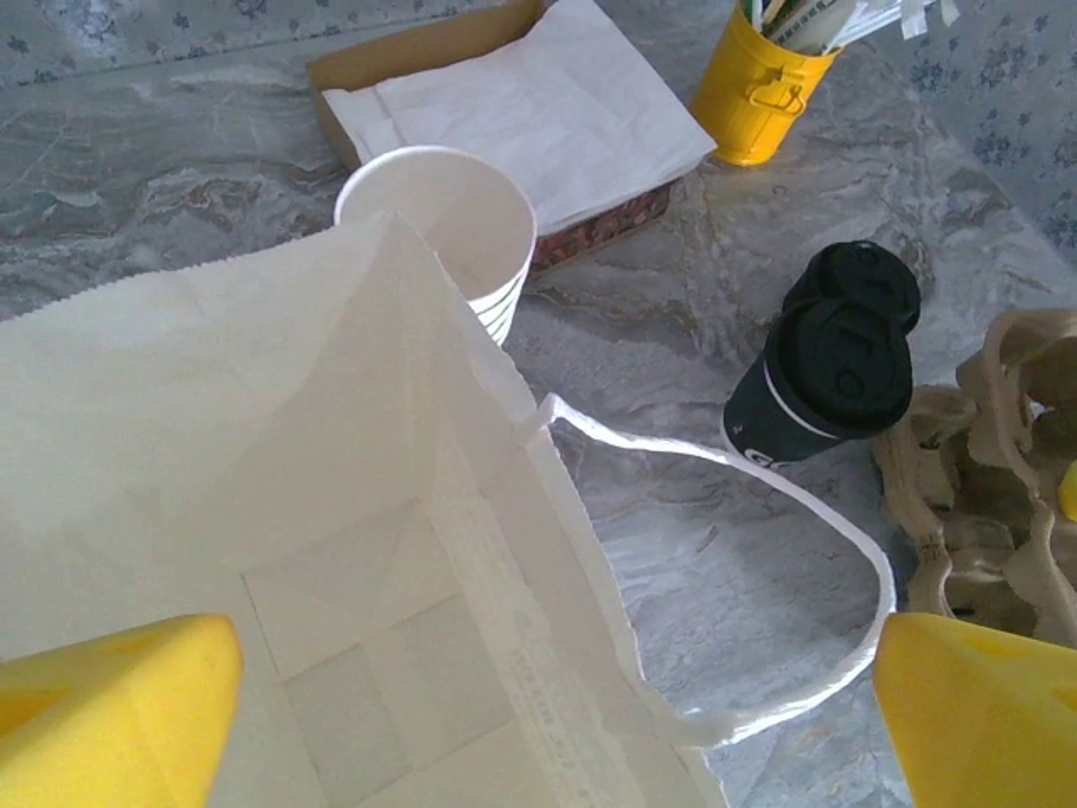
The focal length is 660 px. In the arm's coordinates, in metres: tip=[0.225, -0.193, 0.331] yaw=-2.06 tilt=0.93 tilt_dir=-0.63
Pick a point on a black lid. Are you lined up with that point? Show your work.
Black lid: pixel (838, 362)
Spot straight below the gripper: (455, 719)
Gap right in the image ≈ 0.196 m
Gap up in the image ≈ 0.178 m
Image right, in the arm's axes = (cos(yaw), sin(yaw)) = (cos(-2.06), sin(-2.06)) = (-0.470, -0.883)
Image up, in the arm's axes = (-sin(yaw), cos(yaw)) = (0.883, -0.470)
Move = gap right · image right + gap up · image up = 0.196 · (-0.470, -0.883) + 0.178 · (0.883, -0.470) = (0.065, -0.257) m
Target = tip + move = (0.225, -0.193) + (0.065, -0.257) = (0.290, -0.450) m
Length of the move = √(0.065² + (-0.257)²) = 0.265 m
Lined up (within 0.02 m)? 0.265 ≥ 0.02, so no
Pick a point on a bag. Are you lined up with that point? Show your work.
Bag: pixel (281, 438)
Spot straight below the gripper: (455, 719)
Gap right in the image ≈ -0.080 m
Gap up in the image ≈ 0.092 m
Image right, in the arm's axes = (cos(yaw), sin(yaw)) = (cos(-2.06), sin(-2.06)) = (-0.470, -0.883)
Image up, in the arm's axes = (-sin(yaw), cos(yaw)) = (0.883, -0.470)
Move = gap right · image right + gap up · image up = -0.080 · (-0.470, -0.883) + 0.092 · (0.883, -0.470) = (0.119, 0.027) m
Target = tip + move = (0.225, -0.193) + (0.119, 0.027) = (0.344, -0.166) m
Length of the move = √(0.119² + 0.027²) = 0.122 m
Lined up (within 0.02 m)? 0.122 ≥ 0.02, so no
